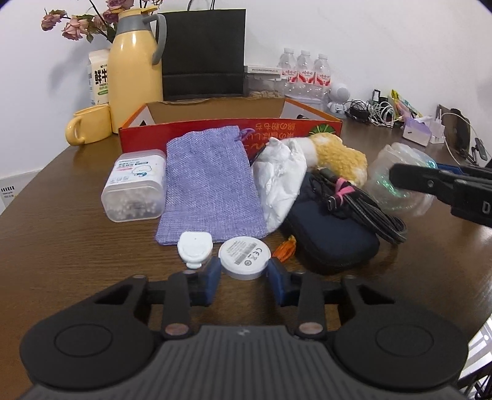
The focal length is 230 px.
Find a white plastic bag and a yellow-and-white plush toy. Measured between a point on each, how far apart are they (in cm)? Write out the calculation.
White plastic bag: pixel (279, 170), depth: about 21.2 cm
Yellow-and-white plush toy: pixel (325, 150), depth: about 27.4 cm
Gap in the image plane: about 7.9 cm
Depth gap = 27.4 - 21.2 = 6.2 cm
Straight-line distance = sqrt(gap in the image plane^2 + depth gap^2) = sqrt(7.9^2 + 6.2^2) = 10.0 cm
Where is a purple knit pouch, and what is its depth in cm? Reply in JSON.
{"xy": [212, 195], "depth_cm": 23.2}
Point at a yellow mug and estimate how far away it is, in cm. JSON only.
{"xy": [89, 125], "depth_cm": 41.8}
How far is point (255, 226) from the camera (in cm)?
20.2
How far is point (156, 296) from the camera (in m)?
0.092
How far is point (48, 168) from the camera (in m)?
0.336
